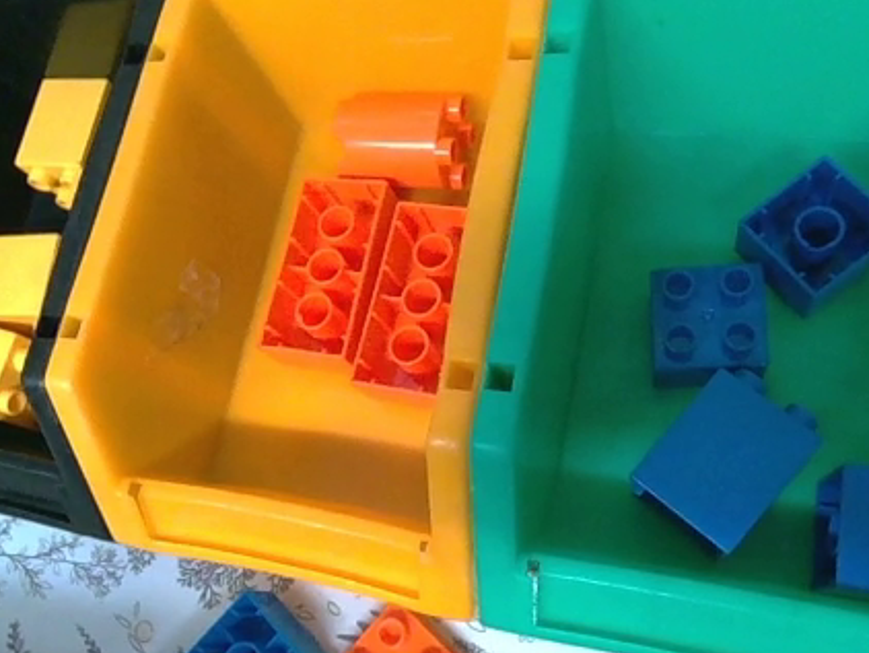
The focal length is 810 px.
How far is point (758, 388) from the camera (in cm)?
21.8
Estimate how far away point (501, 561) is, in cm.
20.0
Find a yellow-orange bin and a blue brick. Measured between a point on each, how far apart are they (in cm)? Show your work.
Yellow-orange bin: at (225, 450), depth ≈ 28.5 cm
Blue brick: at (820, 233), depth ≈ 23.2 cm
Gap across the image ≈ 19.7 cm
Depth gap = 28.5 - 23.2 = 5.3 cm
Straight-line distance = √(gap across the image² + depth gap²) = √(19.7² + 5.3²) = 20.4 cm
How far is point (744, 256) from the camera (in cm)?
24.3
